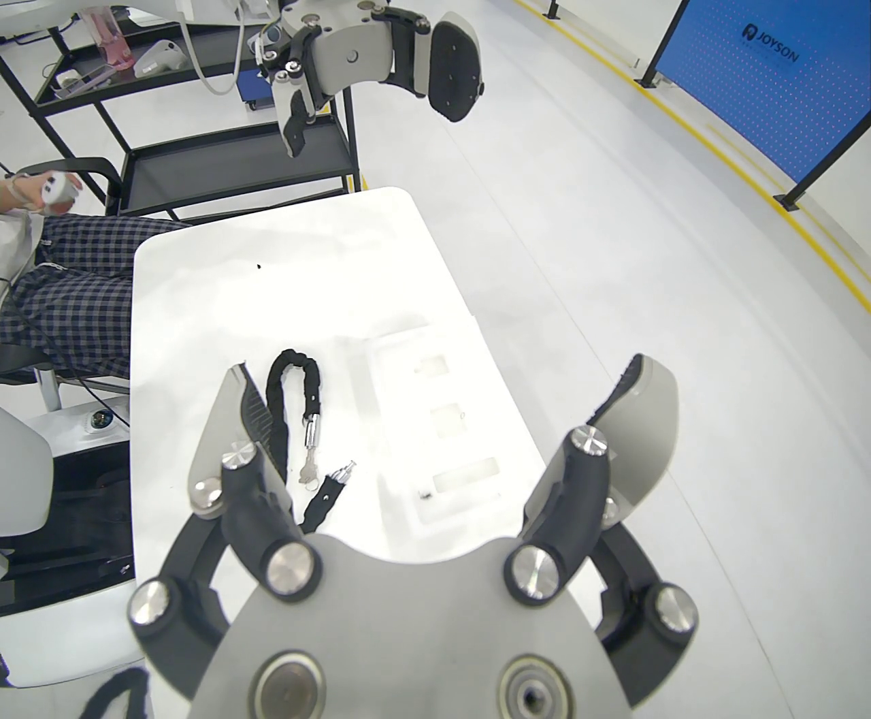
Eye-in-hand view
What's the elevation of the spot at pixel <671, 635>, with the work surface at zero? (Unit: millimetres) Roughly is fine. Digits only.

454

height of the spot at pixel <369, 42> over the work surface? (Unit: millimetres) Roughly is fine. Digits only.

423

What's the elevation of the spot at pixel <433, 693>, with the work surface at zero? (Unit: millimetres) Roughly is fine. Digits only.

464

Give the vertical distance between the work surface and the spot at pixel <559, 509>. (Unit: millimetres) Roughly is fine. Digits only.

449

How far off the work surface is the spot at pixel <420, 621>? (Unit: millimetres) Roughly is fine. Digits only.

460

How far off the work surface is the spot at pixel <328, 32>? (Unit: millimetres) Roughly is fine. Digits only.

431

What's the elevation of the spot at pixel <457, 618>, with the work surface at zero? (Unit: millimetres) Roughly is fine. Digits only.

460

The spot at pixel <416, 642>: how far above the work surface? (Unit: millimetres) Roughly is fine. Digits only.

461

